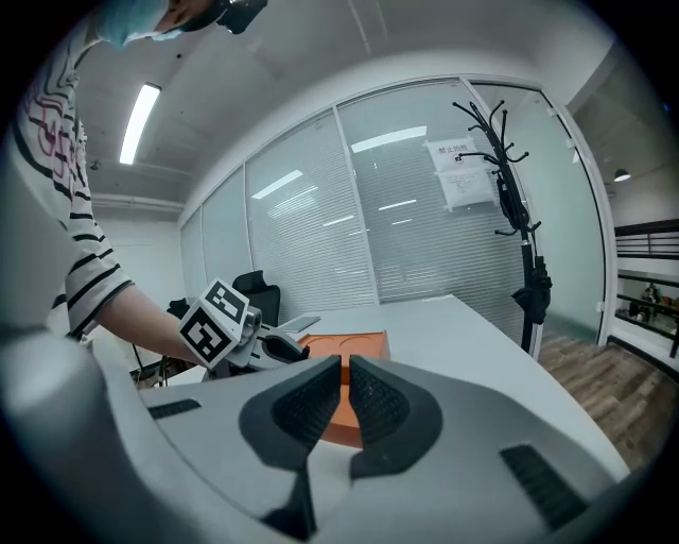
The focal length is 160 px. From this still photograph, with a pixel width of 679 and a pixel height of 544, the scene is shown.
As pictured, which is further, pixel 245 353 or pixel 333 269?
pixel 333 269

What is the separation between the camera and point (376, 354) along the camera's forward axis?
30.7 centimetres

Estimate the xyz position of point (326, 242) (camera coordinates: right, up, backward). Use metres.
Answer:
(-0.107, 0.219, -1.123)

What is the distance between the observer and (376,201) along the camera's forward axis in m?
0.99

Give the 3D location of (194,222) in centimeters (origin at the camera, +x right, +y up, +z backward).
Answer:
(-230.2, 80.0, -193.2)

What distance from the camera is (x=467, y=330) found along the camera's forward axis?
0.41 meters

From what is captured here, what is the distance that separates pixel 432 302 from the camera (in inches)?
31.61

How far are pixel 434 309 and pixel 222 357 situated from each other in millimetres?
800

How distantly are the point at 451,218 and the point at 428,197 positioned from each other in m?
0.19

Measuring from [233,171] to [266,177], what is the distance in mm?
647

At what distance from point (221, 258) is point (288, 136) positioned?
1.51 meters

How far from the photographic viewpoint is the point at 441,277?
2.888 ft

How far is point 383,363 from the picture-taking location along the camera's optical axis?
8.6 cm

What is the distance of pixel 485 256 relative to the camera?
0.77 meters

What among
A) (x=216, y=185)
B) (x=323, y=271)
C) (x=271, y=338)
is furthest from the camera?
(x=216, y=185)

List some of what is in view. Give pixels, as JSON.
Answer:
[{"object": "box", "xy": [345, 357]}]

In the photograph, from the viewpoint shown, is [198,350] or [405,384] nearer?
[405,384]

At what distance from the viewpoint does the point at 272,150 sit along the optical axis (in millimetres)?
1266
